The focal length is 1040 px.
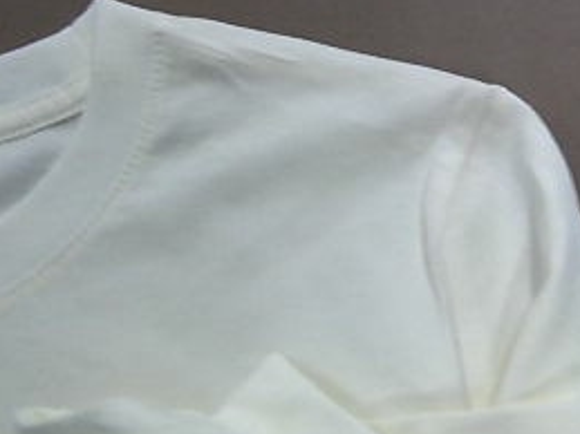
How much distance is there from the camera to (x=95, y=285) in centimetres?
34.4

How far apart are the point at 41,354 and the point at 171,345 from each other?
4.1cm

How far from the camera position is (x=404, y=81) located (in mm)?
334

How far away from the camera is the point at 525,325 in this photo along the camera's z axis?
0.325 m

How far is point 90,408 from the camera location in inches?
13.32

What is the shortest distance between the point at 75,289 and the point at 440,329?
116mm

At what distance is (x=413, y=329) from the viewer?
0.330 meters

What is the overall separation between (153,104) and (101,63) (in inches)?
0.87

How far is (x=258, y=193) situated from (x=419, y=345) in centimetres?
7.1

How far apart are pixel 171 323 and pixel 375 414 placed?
0.070 meters

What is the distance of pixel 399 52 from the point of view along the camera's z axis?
340 millimetres

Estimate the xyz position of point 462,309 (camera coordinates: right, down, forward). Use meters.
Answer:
(0.055, 0.030, 0.328)

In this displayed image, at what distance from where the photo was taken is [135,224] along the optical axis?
344 millimetres

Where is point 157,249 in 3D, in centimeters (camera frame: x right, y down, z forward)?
(-4.2, 1.0, 34.2)

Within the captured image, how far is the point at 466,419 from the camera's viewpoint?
32.1 cm

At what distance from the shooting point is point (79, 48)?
0.352m

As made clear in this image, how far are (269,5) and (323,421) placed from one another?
0.137 m

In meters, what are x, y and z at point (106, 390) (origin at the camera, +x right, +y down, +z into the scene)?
(-0.056, 0.053, 0.340)
